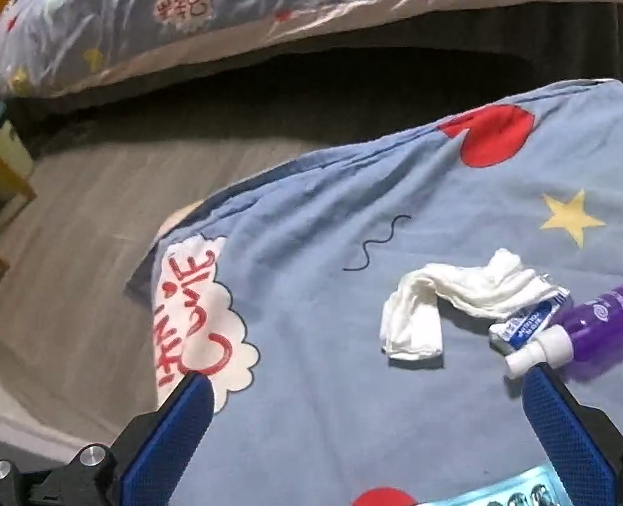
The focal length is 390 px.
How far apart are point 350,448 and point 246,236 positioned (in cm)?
15.8

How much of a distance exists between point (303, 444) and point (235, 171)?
0.609 m

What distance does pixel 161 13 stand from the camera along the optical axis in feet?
2.165

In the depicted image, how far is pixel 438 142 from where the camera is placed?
0.287 metres

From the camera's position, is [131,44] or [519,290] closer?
[519,290]

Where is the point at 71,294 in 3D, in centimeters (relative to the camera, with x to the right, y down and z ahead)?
(-49.3, 7.7, 67.6)

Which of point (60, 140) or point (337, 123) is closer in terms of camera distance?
point (337, 123)

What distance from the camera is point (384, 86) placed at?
2.540 ft

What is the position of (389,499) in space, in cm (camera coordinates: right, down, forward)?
(3.5, 12.5, 16.5)

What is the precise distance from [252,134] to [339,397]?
0.681 meters

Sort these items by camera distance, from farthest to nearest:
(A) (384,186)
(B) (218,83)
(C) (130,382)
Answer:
1. (B) (218,83)
2. (C) (130,382)
3. (A) (384,186)

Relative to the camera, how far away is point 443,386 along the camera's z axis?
0.643ft

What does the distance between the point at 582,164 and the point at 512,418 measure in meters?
0.215

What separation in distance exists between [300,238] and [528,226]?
16.1 centimetres

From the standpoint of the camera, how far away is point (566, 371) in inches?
7.02

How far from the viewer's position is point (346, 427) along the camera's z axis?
7.65 inches

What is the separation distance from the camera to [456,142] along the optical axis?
0.914 feet

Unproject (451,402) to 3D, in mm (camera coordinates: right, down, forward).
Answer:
(75, 82, 189)

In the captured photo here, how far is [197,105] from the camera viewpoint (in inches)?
37.07

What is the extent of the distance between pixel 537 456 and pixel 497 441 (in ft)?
0.083

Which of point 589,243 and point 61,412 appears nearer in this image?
point 589,243

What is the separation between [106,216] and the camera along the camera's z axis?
0.778m

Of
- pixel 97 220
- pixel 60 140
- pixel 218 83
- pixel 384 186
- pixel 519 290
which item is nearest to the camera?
pixel 519 290
